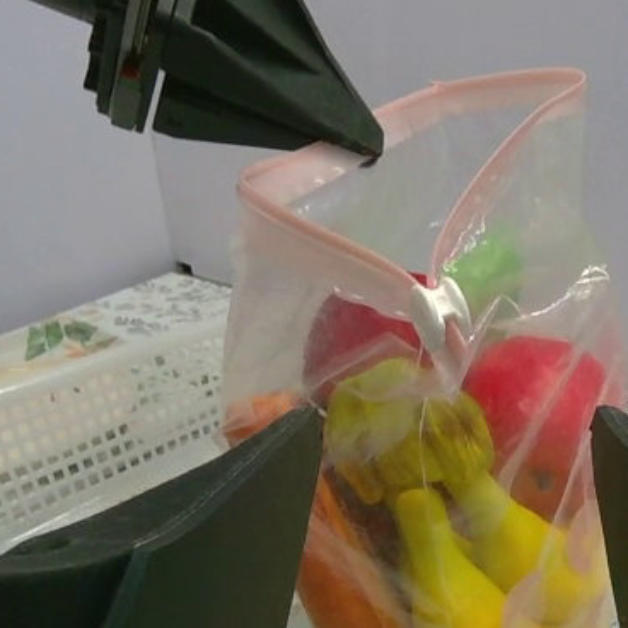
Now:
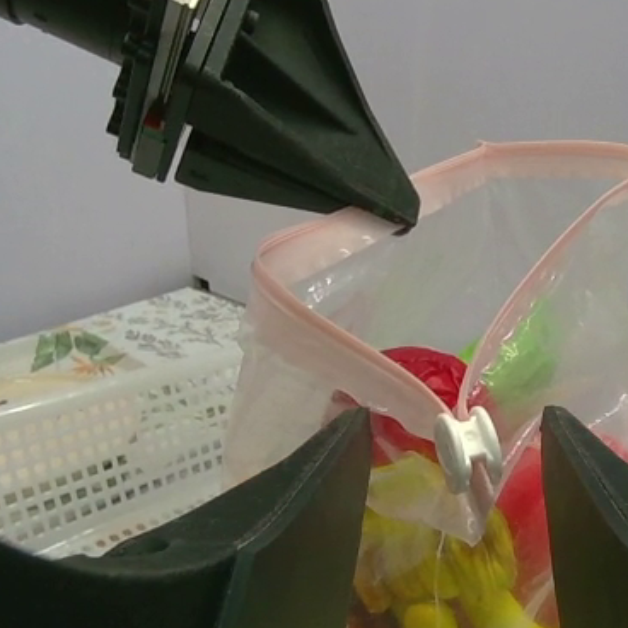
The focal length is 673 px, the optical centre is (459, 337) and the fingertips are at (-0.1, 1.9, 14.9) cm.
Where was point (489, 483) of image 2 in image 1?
[461, 337]
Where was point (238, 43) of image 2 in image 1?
out of view
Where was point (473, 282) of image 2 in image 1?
[438, 214]
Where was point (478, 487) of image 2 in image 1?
[452, 342]
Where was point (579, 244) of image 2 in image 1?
[524, 155]
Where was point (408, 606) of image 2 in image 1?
[400, 493]
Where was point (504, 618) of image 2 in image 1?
[481, 488]
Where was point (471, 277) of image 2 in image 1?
[436, 209]
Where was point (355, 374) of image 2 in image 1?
[336, 269]
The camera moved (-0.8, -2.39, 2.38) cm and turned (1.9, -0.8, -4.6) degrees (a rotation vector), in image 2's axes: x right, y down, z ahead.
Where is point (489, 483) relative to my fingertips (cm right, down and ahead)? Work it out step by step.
Match in image 1: (461, 337)
Lens distortion: small
With the camera's turn undone = (461, 337) rotated by (-1.9, 0.8, 4.6) degrees = (469, 360)
Parallax in y = 360 - 483 = -123 px
Pixels from centre = 360 - 337 = 23 px
Depth = (focal length * move down - pixels from centre * move ahead) / parallax = (673 * (-2.39) - 23 * 2.38) / (-123) = (-1608.47 - 54.74) / (-123) = -1663.21 / (-123) = 13.5 cm
Right of the camera = (x - centre x) * depth / focal length = (489 - 459) * 13.5 / 673 = 0.6 cm
Down from the camera = (y - centre y) * depth / focal length = (483 - 337) * 13.5 / 673 = 2.9 cm
From the fingertips = (right, down, depth) - fingertips = (0.6, 2.9, 13.5) - (-0.1, 1.9, 14.9) = (0.7, 1.0, -1.4) cm
Between the fingers? yes
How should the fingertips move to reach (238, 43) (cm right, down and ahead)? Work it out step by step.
Match in image 1: out of view, so can't triangulate
Estimated depth ~ 19.7 cm
Right of the camera ~ -6.6 cm
Down from the camera ~ -8.7 cm
From the fingertips = (right, down, depth) - fingertips = (-6.6, -8.7, 19.7) - (-0.1, 1.9, 14.9) = (-6.5, -10.6, 4.8) cm
Between the fingers? no
